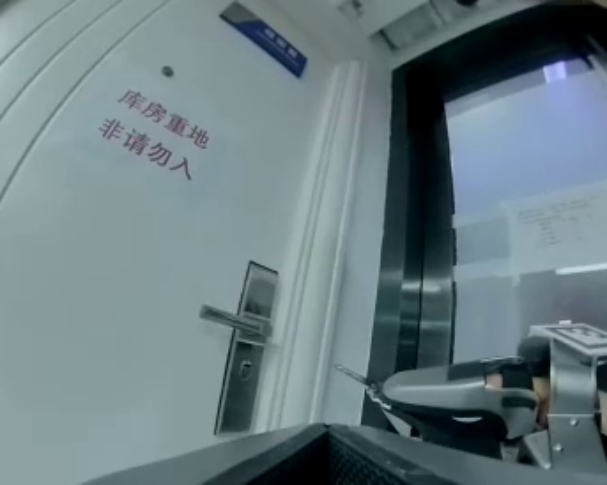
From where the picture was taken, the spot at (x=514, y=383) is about 0.123 metres away.
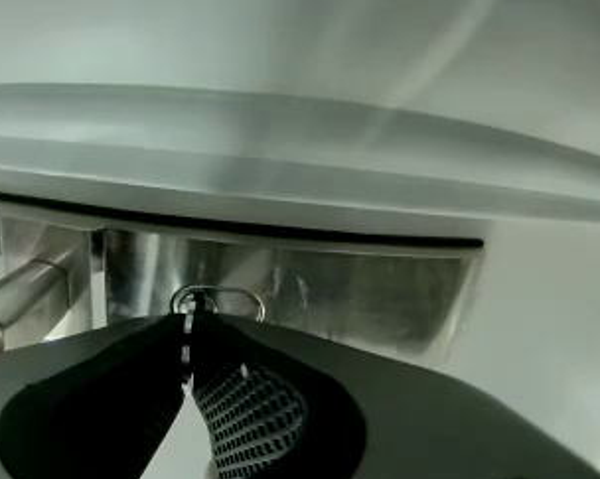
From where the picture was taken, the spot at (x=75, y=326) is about 0.115 metres away.
